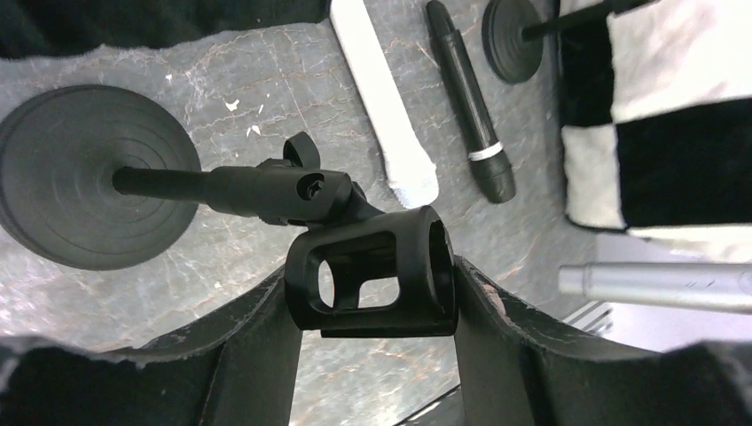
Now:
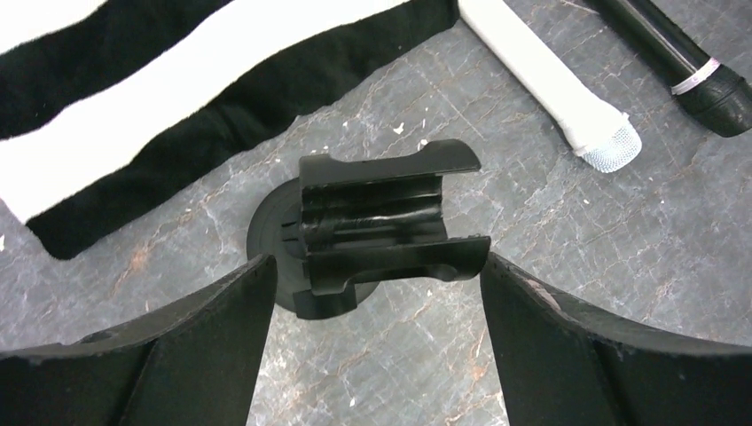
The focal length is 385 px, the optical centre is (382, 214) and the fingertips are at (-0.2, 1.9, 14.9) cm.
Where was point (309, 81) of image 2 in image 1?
[134, 10]
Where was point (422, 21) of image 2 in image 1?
[290, 5]
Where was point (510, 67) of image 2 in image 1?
[357, 86]
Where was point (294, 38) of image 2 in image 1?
out of view
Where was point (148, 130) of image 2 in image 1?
out of view
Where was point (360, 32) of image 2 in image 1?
out of view
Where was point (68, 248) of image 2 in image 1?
out of view
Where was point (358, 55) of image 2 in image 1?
[209, 8]
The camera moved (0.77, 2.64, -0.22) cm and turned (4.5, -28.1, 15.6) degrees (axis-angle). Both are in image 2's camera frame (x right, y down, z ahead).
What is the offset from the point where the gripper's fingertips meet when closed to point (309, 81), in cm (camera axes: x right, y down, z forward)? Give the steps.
In image 1: (134, 10)
Lens distortion: small
Without the rotation = (134, 10) rotated by (-4.5, 28.1, -15.6) degrees = (321, 115)
Disparity in y = 115 - 81 = 34 px
Pixels from centre = 115 - 214 = -99 px
Depth = (focal length * move down - pixels from centre * move ahead) / disparity = (385 * 2.64 - (-99) * (-0.22)) / 34 = (1016.4 - 21.78) / 34 = 994.62 / 34 = 29.3 cm
Right of the camera = (x - centre x) * depth / focal length = (309 - 382) * 29.3 / 385 = -5.6 cm
Down from the camera = (y - centre y) * depth / focal length = (81 - 214) * 29.3 / 385 = -10.1 cm
From the fingertips = (right, down, depth) - fingertips = (-5.6, -10.1, 29.3) - (-0.2, 1.9, 14.9) = (-5.4, -12.0, 14.4) cm
Between the fingers? no
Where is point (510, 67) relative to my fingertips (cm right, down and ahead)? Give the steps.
In image 1: (357, 86)
Lens distortion: small
Without the rotation = (357, 86) rotated by (-4.5, 28.1, -15.6) degrees = (519, 96)
Disparity in y = 96 - 67 = 29 px
Pixels from centre = 96 - 214 = -118 px
Depth = (focal length * move down - pixels from centre * move ahead) / disparity = (385 * 2.64 - (-118) * (-0.22)) / 29 = (1016.4 - 25.96) / 29 = 990.44 / 29 = 34.2 cm
Right of the camera = (x - centre x) * depth / focal length = (510 - 382) * 34.2 / 385 = 11.4 cm
Down from the camera = (y - centre y) * depth / focal length = (67 - 214) * 34.2 / 385 = -13.1 cm
From the fingertips = (right, down, depth) - fingertips = (11.4, -13.1, 34.2) - (-0.2, 1.9, 14.9) = (11.6, -15.0, 19.3) cm
Between the fingers? no
